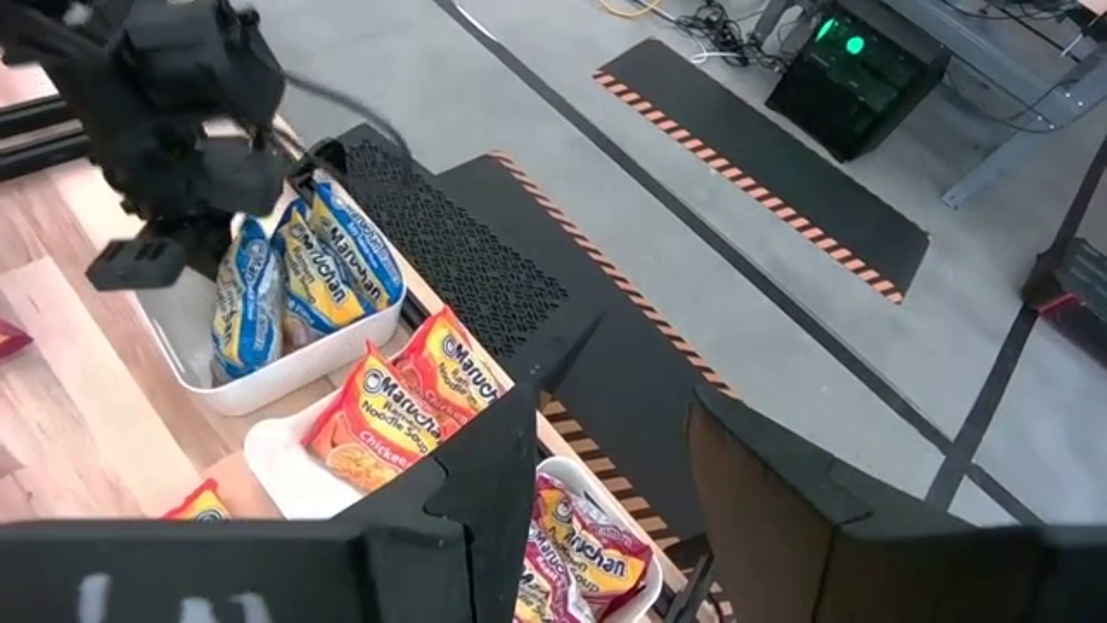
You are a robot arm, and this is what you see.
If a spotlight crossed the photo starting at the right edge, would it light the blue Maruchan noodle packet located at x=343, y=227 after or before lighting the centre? after
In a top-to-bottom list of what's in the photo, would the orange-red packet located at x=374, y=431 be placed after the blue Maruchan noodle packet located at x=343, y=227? yes
